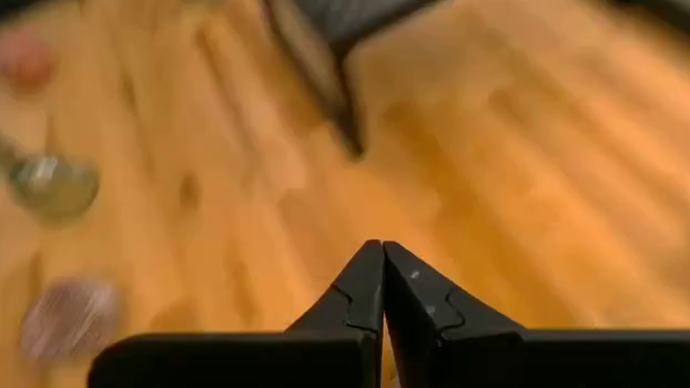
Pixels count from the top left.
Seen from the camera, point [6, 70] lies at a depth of 477 millimeters.
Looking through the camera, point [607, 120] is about 300 millimeters away.
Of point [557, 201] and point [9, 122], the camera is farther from point [9, 122].
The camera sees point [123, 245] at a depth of 343 millimeters.
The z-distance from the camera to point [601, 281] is 252 millimeters.
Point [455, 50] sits 362 millimeters from the camera.
